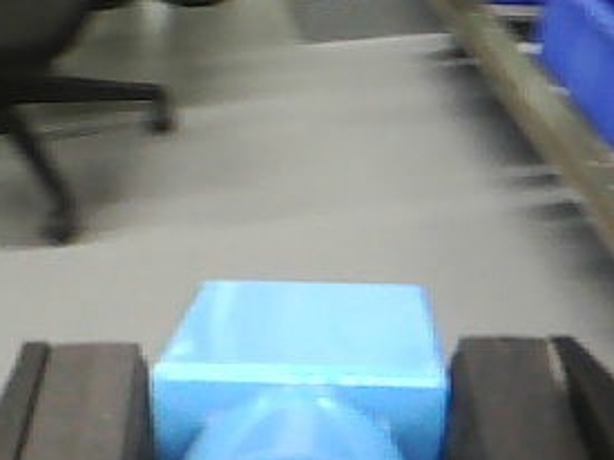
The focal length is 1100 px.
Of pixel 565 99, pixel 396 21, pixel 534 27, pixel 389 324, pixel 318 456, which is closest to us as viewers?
pixel 318 456

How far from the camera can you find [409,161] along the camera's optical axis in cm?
204.9

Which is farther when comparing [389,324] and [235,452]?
[389,324]

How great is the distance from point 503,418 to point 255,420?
23mm

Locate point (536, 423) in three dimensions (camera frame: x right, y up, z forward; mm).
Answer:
(20, -17, 103)

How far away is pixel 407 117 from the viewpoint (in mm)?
2162

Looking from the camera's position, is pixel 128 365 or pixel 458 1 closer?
pixel 128 365

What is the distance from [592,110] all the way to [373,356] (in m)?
1.50

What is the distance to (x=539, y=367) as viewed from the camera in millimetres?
109

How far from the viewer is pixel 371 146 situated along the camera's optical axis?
6.849 ft

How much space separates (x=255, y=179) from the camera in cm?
200.6

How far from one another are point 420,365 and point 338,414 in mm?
12

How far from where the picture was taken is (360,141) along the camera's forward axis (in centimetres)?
210.1

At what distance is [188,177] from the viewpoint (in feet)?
6.60

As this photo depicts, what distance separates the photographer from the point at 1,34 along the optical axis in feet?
5.35

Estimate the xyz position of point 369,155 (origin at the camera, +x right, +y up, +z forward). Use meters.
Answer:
(0.114, 0.138, 2.068)

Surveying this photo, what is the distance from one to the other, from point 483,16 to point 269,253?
52.7 cm

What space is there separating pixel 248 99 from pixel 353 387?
212.6 centimetres

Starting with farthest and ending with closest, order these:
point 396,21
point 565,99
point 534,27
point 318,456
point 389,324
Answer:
point 396,21 > point 534,27 > point 565,99 > point 389,324 > point 318,456

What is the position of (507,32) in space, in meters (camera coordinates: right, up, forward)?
(0.316, 0.311, 1.745)

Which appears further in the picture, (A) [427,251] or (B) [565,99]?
(A) [427,251]

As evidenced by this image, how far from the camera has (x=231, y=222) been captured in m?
1.91

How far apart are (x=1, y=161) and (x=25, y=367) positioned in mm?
2019
